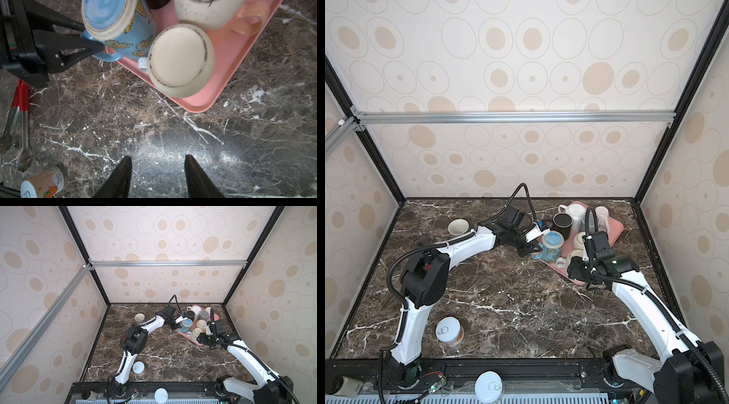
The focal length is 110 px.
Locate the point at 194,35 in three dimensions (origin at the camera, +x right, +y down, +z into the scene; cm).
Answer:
(3.9, -6.4, 12.0)

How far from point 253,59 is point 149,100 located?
0.653ft

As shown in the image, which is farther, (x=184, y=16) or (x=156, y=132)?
(x=156, y=132)

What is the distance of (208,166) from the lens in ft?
0.688

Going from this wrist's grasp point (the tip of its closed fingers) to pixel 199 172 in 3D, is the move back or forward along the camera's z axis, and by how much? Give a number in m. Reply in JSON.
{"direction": "back", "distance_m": 0.022}

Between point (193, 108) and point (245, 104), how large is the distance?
0.280 feet

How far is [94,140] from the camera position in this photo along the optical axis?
0.298 m

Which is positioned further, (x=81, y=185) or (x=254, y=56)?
(x=81, y=185)

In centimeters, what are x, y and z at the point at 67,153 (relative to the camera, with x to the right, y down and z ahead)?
(-27.4, 15.8, 33.3)

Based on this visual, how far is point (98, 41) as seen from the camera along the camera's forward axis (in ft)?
0.574

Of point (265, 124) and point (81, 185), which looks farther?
point (81, 185)

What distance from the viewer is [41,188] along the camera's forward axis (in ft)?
0.968

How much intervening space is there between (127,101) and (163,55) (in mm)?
163

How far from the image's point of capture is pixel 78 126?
12.44 inches

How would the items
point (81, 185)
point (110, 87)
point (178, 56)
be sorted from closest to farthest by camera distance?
point (178, 56) < point (110, 87) < point (81, 185)

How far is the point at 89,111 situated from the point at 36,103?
23.8cm

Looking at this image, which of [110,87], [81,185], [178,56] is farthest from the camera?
[81,185]

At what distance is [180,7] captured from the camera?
13.4 centimetres

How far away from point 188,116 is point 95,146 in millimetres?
258

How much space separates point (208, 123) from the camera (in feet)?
0.682

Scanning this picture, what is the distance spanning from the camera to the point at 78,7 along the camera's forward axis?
30.7 cm

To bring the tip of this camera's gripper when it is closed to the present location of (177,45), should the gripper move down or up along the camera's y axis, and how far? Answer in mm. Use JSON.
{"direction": "up", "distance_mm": 107}

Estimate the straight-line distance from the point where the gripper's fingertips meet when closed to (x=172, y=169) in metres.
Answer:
0.167

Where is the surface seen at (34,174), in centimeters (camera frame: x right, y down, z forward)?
(-43.7, 25.2, 39.0)

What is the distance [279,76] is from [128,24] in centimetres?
23.6

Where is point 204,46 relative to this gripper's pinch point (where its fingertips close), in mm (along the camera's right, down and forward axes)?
(50, -101, 23)

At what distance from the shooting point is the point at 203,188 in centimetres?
6.1
